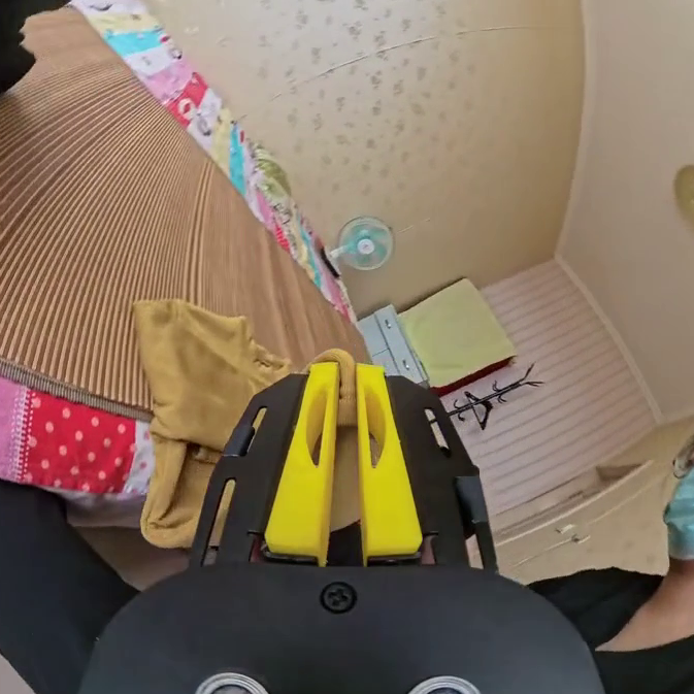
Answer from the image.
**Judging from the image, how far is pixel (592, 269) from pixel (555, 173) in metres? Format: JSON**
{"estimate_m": 1.20}

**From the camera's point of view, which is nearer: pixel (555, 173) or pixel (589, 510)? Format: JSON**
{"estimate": "pixel (589, 510)"}

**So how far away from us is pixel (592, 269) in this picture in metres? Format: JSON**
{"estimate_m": 2.50}

